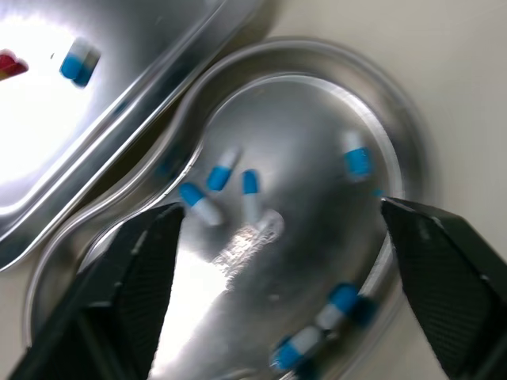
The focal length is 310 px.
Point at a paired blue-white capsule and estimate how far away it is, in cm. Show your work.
Location: (220, 173)
Edge pixels: (211, 189), (236, 146)
Size in pixels = √((236 - 211)² + (189 - 146)²) = 50 px
Physical size ≈ 2.2 cm
Depth = focal length × physical size / size in pixels = 310 × 2.2 / 50 = 13.6 cm
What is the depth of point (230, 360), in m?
0.129
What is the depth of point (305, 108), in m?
0.136
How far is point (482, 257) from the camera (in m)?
0.062
